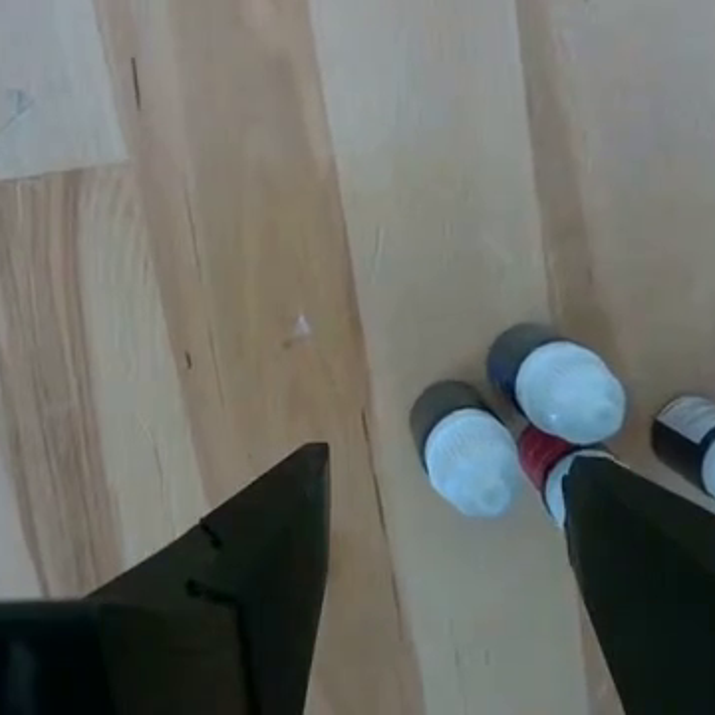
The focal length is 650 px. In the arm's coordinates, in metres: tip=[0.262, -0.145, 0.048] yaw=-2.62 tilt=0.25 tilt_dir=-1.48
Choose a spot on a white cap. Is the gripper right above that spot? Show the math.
White cap: pixel (571, 394)
Spot straight below the gripper: (448, 463)
Gap right in the picture ≈ 0.020 m
Gap up in the picture ≈ 0.014 m
Picture right, in the arm's axes = (cos(yaw), sin(yaw)) = (cos(-2.62), sin(-2.62)) = (-0.867, -0.498)
Picture up, in the arm's axes = (-sin(yaw), cos(yaw)) = (0.498, -0.867)
Move = gap right × picture right + gap up × picture up = 0.020 × (-0.867, -0.498) + 0.014 × (0.498, -0.867) = (-0.010, -0.022) m
New position = tip + move = (0.262, -0.145) + (-0.010, -0.022) = (0.252, -0.167) m
Distance to move = √((-0.010)² + (-0.022)²) = 0.024 m
Lined up (within 0.02 m)? 0.024 ≥ 0.02, so no
